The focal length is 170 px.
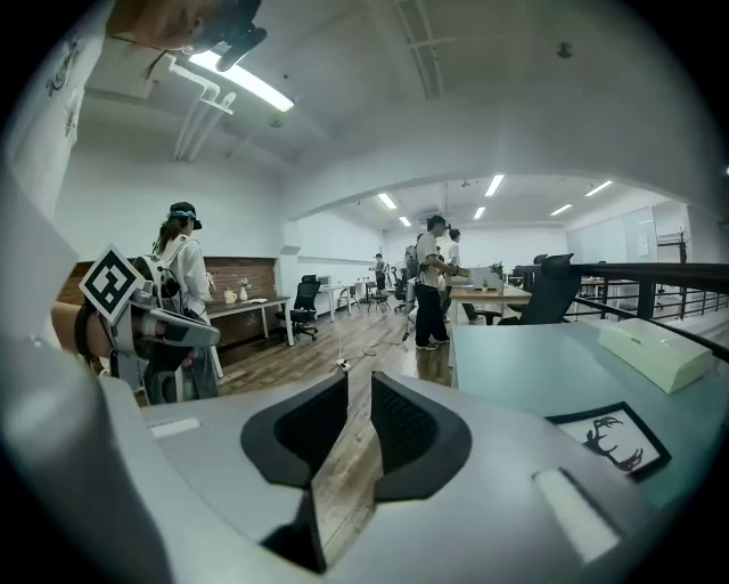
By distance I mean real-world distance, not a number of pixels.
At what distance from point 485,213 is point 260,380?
6.684 m

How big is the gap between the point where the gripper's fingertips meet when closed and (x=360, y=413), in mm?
1329

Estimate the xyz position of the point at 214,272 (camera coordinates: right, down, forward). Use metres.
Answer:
(-2.155, -0.263, 2.038)

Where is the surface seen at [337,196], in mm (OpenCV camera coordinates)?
(-382, -1414, 2403)

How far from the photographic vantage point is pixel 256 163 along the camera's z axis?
7.700 ft

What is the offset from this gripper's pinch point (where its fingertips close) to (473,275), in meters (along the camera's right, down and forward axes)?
(1.238, -0.217, 1.616)

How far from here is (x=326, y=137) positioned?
2.104 m

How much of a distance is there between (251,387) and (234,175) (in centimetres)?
302.6

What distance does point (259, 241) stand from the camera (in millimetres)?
2572

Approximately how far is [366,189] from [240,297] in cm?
240.3

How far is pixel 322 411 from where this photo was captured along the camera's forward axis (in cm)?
7.9

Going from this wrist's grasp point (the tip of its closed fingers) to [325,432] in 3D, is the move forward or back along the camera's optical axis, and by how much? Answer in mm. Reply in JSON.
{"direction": "back", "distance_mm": 27}

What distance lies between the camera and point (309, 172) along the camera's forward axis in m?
2.545

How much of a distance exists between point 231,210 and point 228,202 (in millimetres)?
137

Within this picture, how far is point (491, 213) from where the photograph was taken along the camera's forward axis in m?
4.406

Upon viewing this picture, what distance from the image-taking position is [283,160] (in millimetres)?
2436

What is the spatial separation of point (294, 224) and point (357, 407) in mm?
3163

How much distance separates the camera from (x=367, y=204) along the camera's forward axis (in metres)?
4.493

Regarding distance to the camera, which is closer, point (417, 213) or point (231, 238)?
point (231, 238)

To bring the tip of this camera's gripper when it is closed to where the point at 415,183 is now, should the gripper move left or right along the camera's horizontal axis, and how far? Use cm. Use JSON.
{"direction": "right", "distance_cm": 69.4}

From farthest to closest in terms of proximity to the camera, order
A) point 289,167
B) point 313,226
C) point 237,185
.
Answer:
point 313,226 > point 289,167 > point 237,185

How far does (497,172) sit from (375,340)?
2.743 meters

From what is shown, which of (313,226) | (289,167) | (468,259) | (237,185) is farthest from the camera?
(468,259)

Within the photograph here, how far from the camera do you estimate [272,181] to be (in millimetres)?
2676

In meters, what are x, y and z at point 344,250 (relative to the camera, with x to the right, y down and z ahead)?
(-0.487, -1.053, 4.461)

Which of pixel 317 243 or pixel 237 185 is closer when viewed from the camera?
pixel 237 185

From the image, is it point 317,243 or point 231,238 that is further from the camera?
point 317,243
